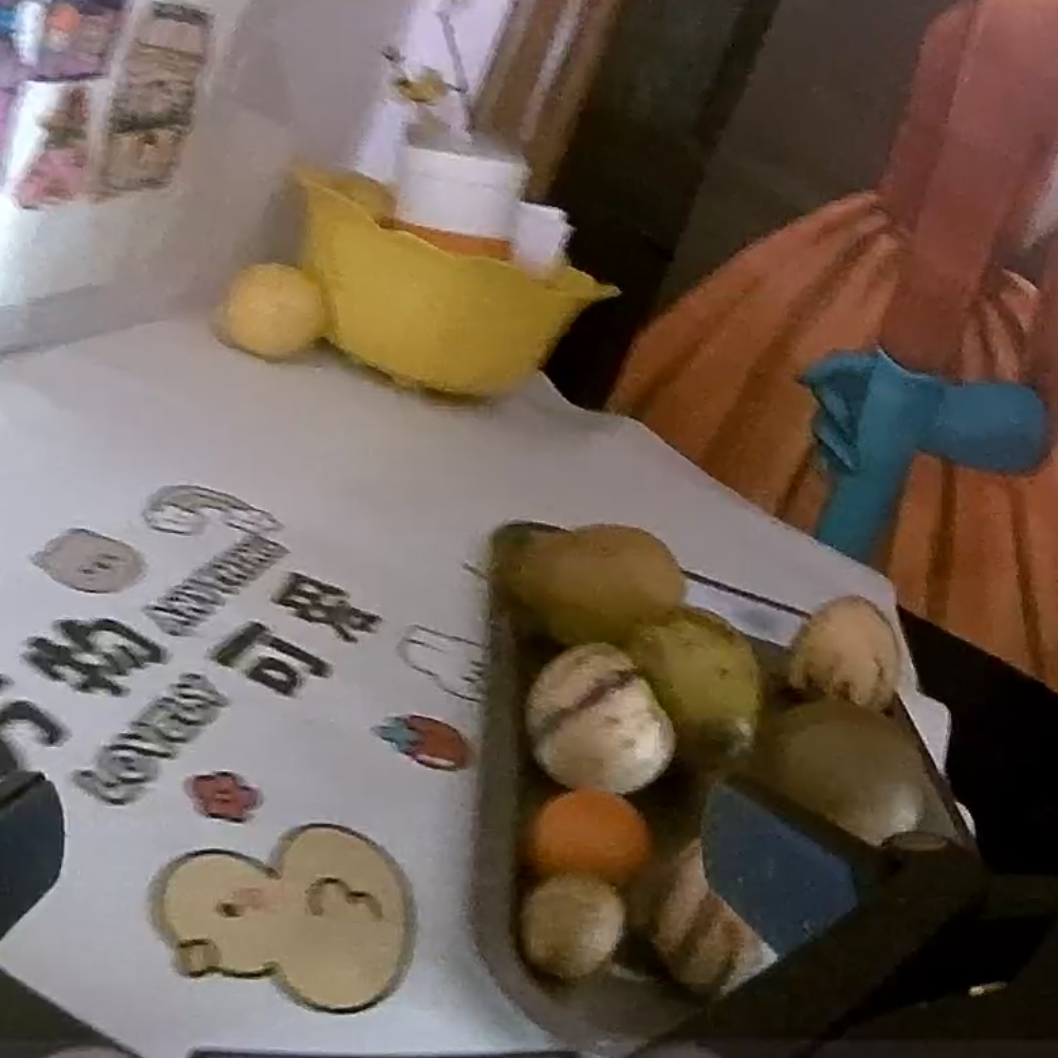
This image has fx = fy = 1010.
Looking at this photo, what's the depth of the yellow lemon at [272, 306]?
0.573 m.
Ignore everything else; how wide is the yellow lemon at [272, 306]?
0.060 m.
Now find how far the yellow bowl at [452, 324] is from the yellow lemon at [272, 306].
0.108 m.
